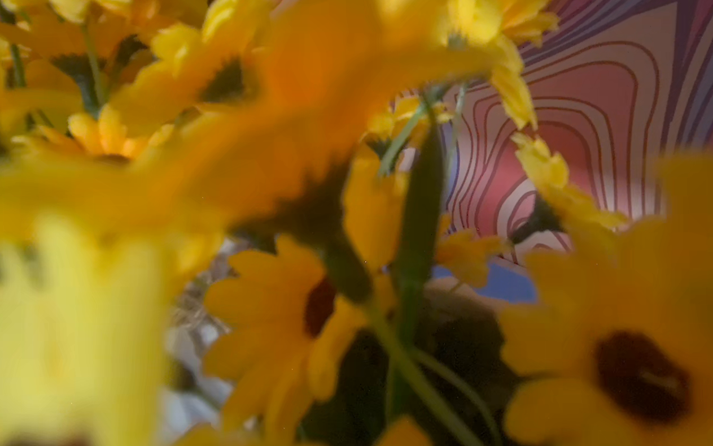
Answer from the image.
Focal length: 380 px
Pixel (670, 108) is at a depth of 0.276 meters.
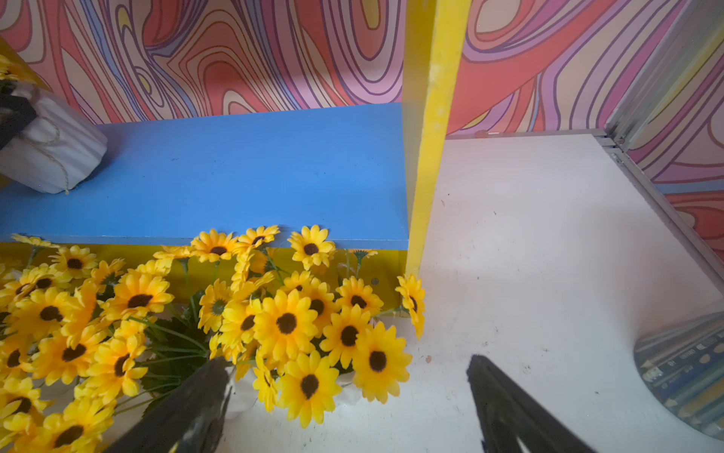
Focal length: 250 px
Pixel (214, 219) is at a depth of 0.237 meters.
